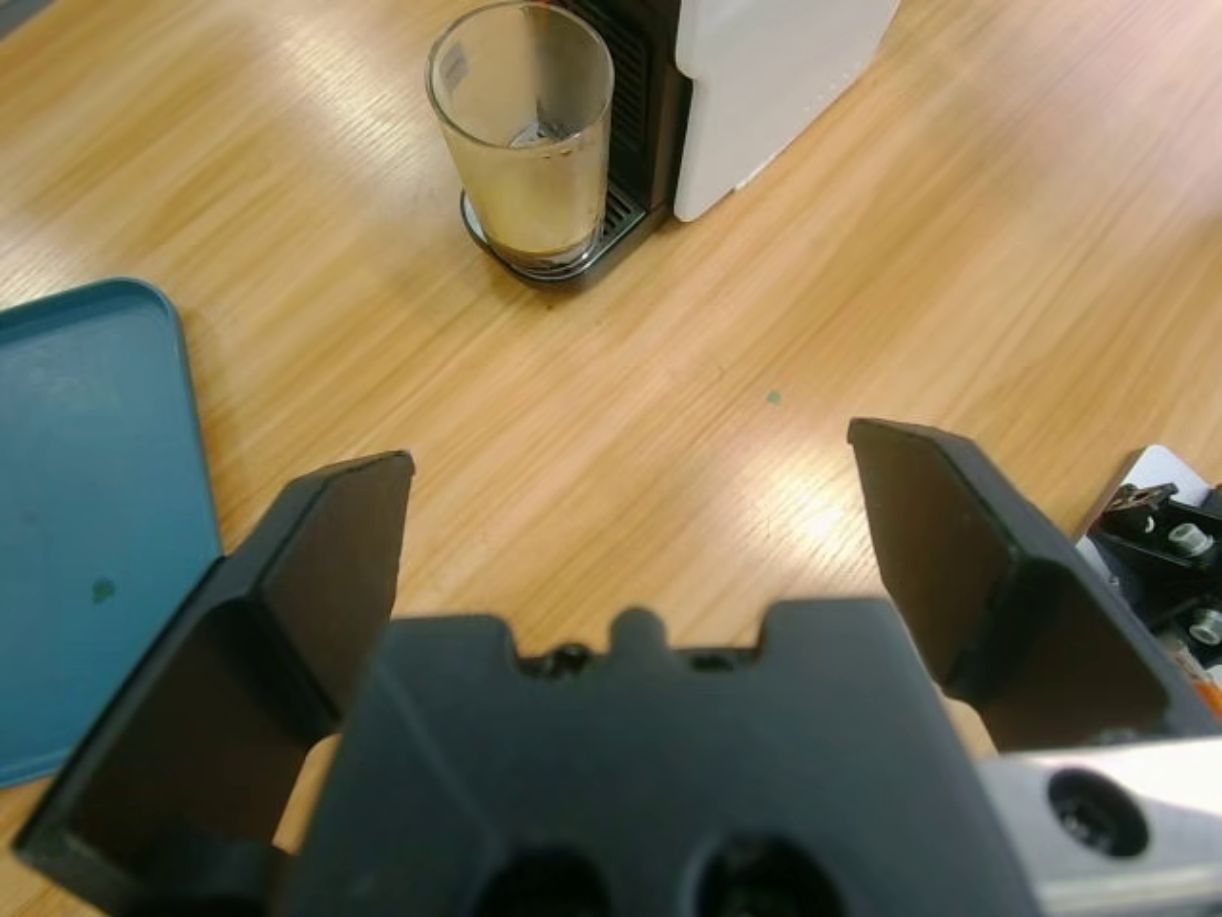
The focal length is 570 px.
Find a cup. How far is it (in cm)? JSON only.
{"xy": [520, 77], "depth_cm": 26.1}
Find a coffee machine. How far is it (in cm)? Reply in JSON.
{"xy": [722, 81], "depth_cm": 23.9}
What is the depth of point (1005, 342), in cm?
32.6
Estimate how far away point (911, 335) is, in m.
0.33
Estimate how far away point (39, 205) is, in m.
0.31
